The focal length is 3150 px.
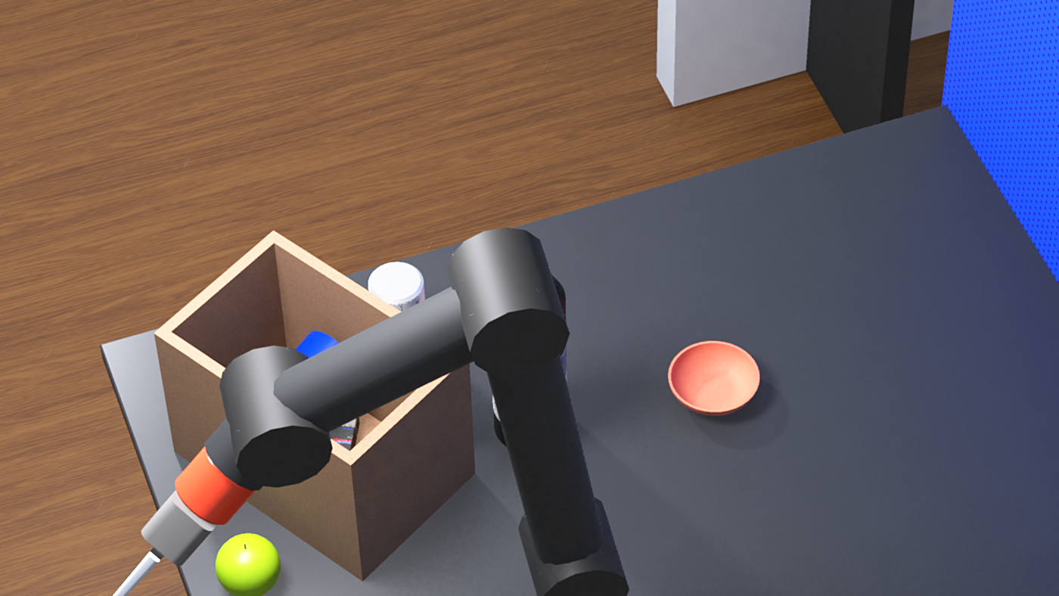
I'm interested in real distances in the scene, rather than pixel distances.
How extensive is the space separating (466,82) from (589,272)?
1578 millimetres

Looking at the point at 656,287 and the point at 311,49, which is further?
the point at 311,49

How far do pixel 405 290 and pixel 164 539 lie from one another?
0.621 meters

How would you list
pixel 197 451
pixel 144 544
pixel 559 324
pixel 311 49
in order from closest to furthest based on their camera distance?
1. pixel 559 324
2. pixel 197 451
3. pixel 144 544
4. pixel 311 49

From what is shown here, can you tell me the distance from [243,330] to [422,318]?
26.31 inches

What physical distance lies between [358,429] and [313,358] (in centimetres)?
59.1

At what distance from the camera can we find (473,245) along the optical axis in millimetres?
3056

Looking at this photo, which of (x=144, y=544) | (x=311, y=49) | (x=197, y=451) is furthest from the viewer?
(x=311, y=49)

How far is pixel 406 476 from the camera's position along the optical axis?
3568 mm

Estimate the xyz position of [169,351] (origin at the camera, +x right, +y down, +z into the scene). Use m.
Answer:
(-0.410, 0.061, 3.576)

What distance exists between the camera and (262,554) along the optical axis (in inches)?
140.20

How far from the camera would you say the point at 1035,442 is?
3.725 meters

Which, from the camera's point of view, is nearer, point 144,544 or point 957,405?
point 957,405

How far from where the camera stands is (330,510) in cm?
355.2

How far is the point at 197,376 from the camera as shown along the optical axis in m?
3.567

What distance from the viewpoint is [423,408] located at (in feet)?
11.541

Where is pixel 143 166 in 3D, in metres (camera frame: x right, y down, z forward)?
(-0.654, -0.222, 5.325)

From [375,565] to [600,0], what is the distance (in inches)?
84.21

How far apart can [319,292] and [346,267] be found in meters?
1.512

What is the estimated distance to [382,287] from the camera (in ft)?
12.272

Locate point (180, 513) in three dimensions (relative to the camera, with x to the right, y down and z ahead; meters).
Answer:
(-0.356, 0.219, 3.208)

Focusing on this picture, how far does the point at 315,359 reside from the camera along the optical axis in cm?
315.6

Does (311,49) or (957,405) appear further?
(311,49)
